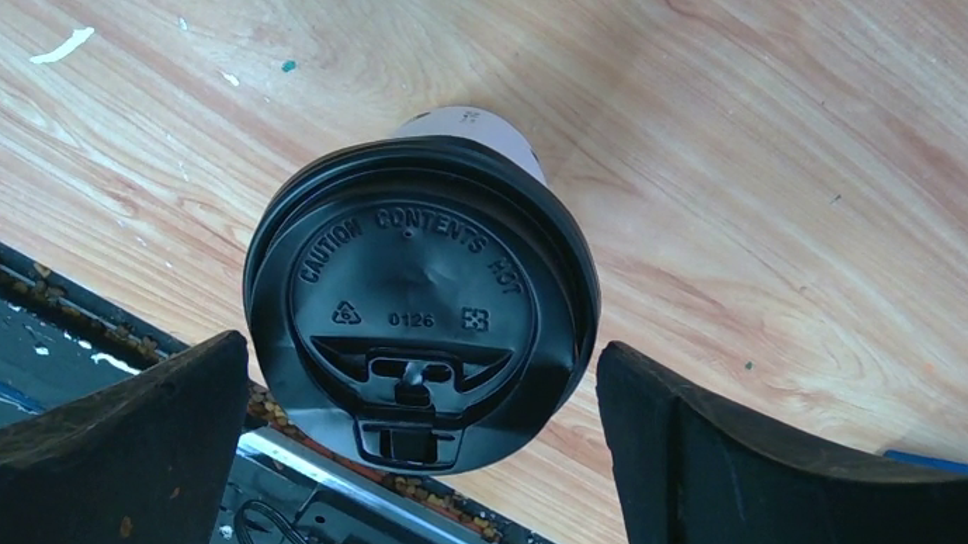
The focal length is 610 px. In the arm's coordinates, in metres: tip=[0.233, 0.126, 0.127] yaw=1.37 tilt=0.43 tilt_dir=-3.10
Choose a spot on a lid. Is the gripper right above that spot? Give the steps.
Lid: pixel (423, 295)
Where the gripper would land: (421, 347)
Gap right in the picture ≈ 0.002 m
Gap up in the picture ≈ 0.016 m
Picture right, in the arm's axes = (cos(yaw), sin(yaw)) = (cos(1.37), sin(1.37)) = (0.199, 0.980)
Picture up, in the arm's axes = (-sin(yaw), cos(yaw)) = (-0.980, 0.199)
Move = gap right × picture right + gap up × picture up = 0.002 × (0.199, 0.980) + 0.016 × (-0.980, 0.199) = (-0.015, 0.005) m
Target = tip + move = (0.233, 0.126) + (-0.015, 0.005) = (0.218, 0.131) m
Distance to move = √((-0.015)² + 0.005²) = 0.016 m
Lined up (within 0.02 m)? 0.016 < 0.02, so yes
